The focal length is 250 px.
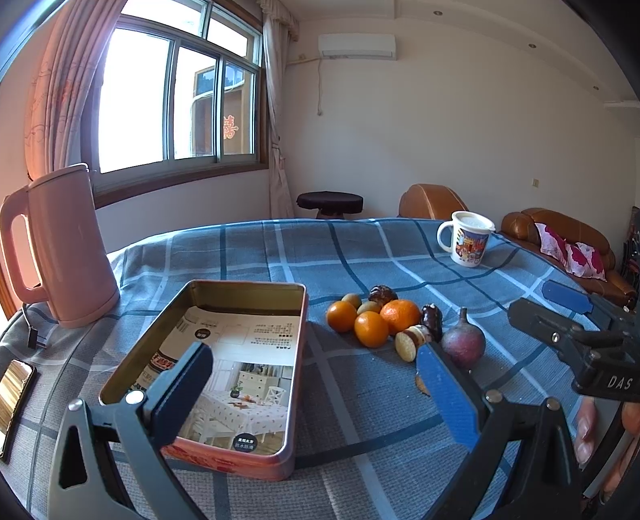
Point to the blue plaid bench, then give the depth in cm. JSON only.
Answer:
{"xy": [361, 401], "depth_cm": 18.2}

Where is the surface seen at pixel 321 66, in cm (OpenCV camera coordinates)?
(3.0, -207.6, 203.5)

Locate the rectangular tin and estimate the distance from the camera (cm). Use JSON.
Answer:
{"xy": [224, 361], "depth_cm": 21.8}

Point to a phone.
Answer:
(12, 395)

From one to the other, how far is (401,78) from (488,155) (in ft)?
3.91

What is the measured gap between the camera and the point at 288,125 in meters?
2.37

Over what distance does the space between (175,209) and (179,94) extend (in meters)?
0.80

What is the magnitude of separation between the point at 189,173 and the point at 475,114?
2652 millimetres

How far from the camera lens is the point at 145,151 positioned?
1.03 meters

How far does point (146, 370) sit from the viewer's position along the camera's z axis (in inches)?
6.92

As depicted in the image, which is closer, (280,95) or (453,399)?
(453,399)

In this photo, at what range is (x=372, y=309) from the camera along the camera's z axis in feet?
0.94

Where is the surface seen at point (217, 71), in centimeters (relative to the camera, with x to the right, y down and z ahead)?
(-77.0, -146.6, 136.3)

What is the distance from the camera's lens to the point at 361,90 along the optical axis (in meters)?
2.07

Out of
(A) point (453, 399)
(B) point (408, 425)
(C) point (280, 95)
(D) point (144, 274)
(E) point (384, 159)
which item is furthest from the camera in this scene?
(E) point (384, 159)

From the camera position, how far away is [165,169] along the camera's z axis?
116.5 cm

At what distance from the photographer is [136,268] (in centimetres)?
35.5

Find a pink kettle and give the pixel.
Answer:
(63, 244)

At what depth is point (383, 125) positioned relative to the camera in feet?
7.11

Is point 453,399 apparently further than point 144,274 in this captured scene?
No

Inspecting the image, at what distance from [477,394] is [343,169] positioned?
101.68 inches
